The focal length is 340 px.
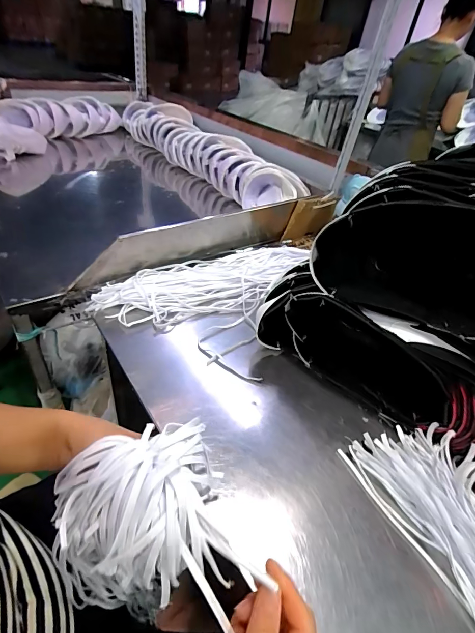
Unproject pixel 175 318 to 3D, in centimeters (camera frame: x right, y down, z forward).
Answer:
(-11.5, 0.4, 61.0)

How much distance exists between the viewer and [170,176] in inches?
51.89

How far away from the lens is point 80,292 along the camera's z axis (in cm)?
62.7

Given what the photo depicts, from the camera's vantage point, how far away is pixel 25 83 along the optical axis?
4.666 ft

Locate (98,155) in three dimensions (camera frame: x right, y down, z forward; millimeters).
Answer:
(-672, -769, 1588)

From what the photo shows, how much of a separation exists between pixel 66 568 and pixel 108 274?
465 mm

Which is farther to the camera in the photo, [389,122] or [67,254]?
[389,122]

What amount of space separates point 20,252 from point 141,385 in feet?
1.46

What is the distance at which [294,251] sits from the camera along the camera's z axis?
800 millimetres

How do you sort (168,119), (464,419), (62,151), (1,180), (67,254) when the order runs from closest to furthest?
1. (464,419)
2. (67,254)
3. (1,180)
4. (168,119)
5. (62,151)

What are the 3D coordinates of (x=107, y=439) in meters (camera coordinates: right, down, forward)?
(-0.110, 0.103, 0.276)

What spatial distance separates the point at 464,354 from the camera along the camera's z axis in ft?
1.40

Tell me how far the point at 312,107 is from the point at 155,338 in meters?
2.50

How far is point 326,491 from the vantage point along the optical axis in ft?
1.36

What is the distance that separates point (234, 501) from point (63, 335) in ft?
3.85

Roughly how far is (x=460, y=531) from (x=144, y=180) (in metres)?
1.53

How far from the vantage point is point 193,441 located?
312 millimetres

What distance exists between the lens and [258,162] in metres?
0.99

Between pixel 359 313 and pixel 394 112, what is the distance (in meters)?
2.08

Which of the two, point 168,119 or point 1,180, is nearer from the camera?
point 1,180

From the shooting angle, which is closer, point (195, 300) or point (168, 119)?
point (195, 300)

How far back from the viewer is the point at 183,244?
718mm

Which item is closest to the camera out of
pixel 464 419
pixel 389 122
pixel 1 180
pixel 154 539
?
pixel 154 539
